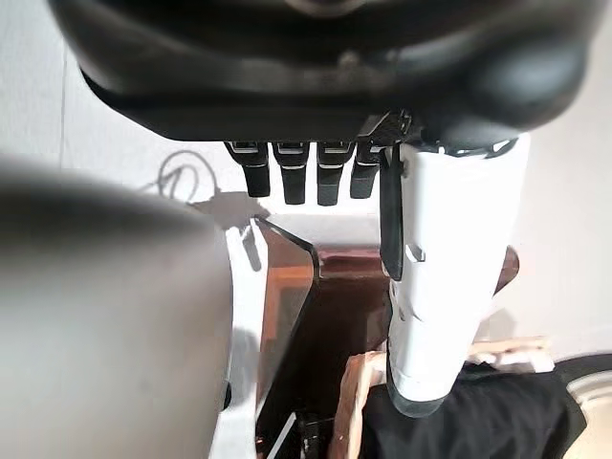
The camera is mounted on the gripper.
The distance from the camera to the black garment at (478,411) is 257 mm.
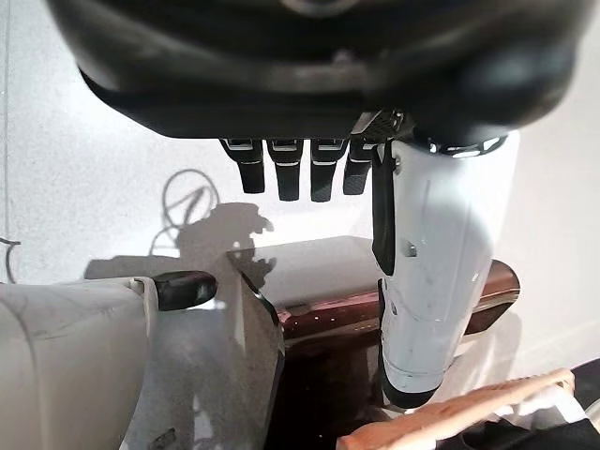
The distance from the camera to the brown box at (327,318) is 237 mm.
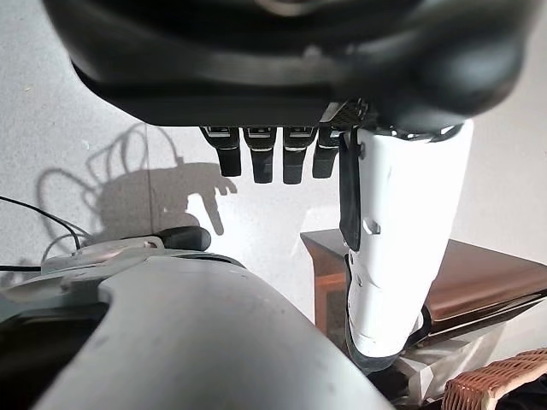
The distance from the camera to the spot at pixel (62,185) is 597 mm.
